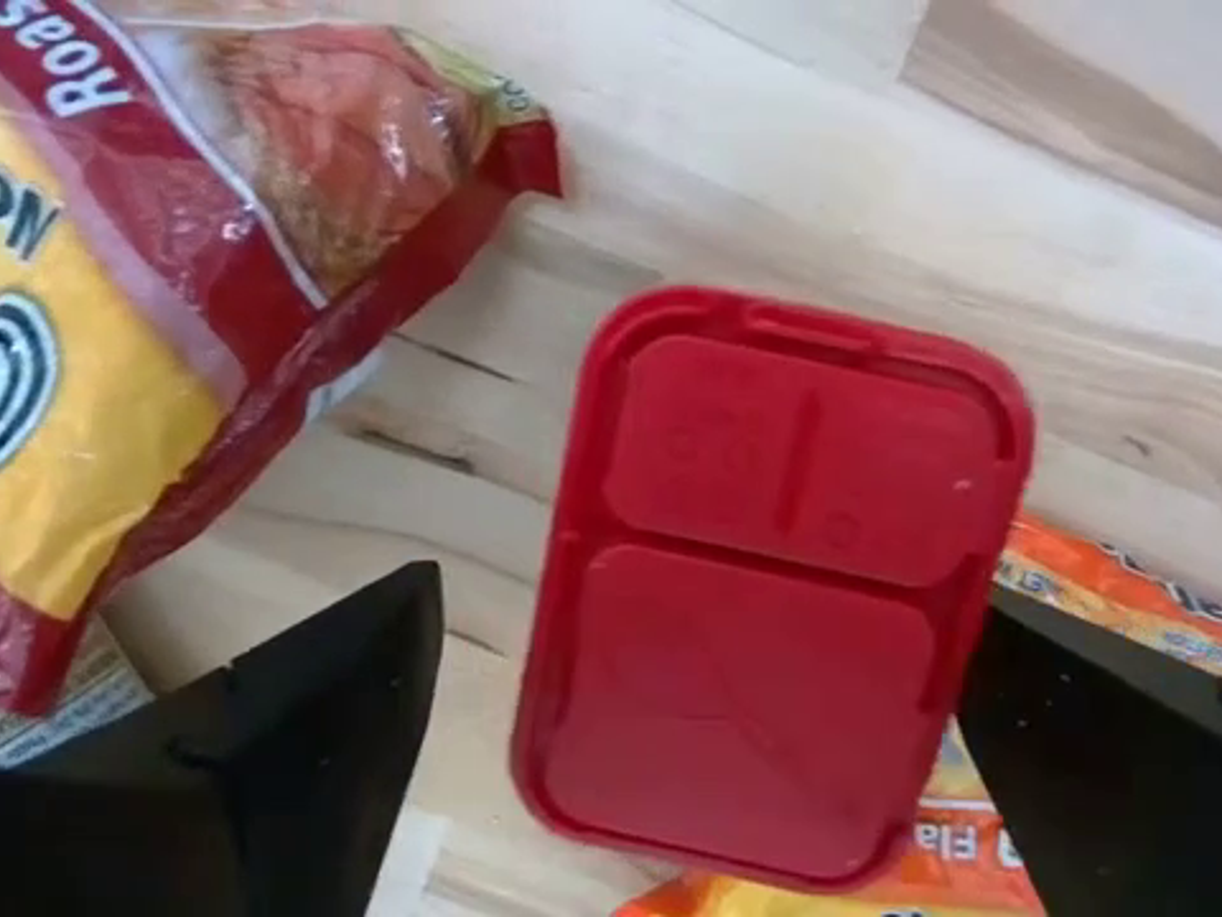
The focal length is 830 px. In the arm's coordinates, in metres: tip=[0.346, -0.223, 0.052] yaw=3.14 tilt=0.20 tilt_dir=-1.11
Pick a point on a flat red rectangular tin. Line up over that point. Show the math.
Flat red rectangular tin: at (770, 587)
Going straight down, the gripper lands at: (695, 602)
Offset right in the image ~ 0.008 m
Offset up in the image ~ 0.009 m
Image right, in the arm's axes = (cos(yaw), sin(yaw)) = (cos(3.14), sin(3.14)) = (-1.000, 0.002)
Image up, in the arm's axes = (-sin(yaw), cos(yaw)) = (-0.002, -1.000)
Move = offset right * image right + offset up * image up = 0.008 * (-1.000, 0.002) + 0.009 * (-0.002, -1.000) = (-0.008, -0.009) m
Target = tip + move = (0.346, -0.223) + (-0.008, -0.009) = (0.338, -0.232) m
Distance to move = sqrt((-0.008)**2 + (-0.009)**2) = 0.012 m
Lined up to begin with (within 0.02 m)? 0.012 < 0.02, so yes
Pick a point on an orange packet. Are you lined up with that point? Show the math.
Orange packet: at (971, 869)
Going straight down, the gripper lands at: (695, 602)
Offset right in the image ~ 0.052 m
Offset up in the image ~ -0.064 m
Image right, in the arm's axes = (cos(yaw), sin(yaw)) = (cos(3.14), sin(3.14)) = (-1.000, 0.002)
Image up, in the arm's axes = (-sin(yaw), cos(yaw)) = (-0.002, -1.000)
Move = offset right * image right + offset up * image up = 0.052 * (-1.000, 0.002) + (-0.064) * (-0.002, -1.000) = (-0.052, 0.064) m
Target = tip + move = (0.346, -0.223) + (-0.052, 0.064) = (0.294, -0.159) m
Distance to move = sqrt((-0.052)**2 + 0.064**2) = 0.082 m
Lined up (within 0.02 m)? 0.082 >= 0.02, so no
